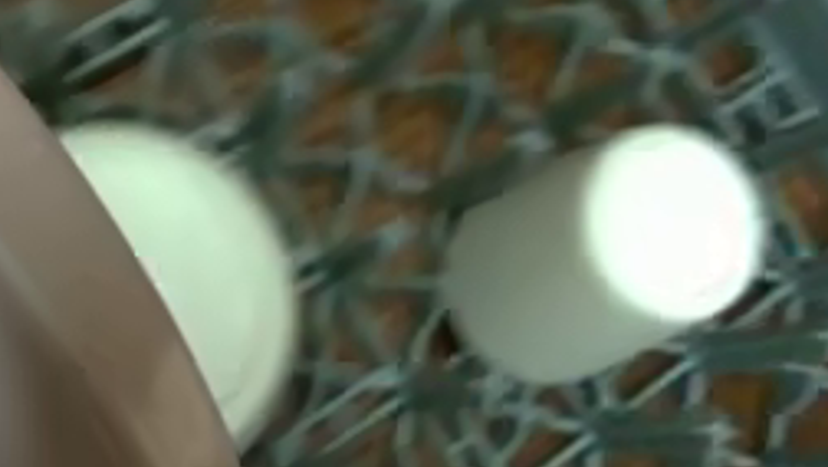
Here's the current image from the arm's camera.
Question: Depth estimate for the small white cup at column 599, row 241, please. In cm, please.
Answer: 29.4

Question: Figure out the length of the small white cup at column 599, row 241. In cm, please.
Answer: 10.4

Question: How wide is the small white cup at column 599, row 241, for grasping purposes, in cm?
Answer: 6.1

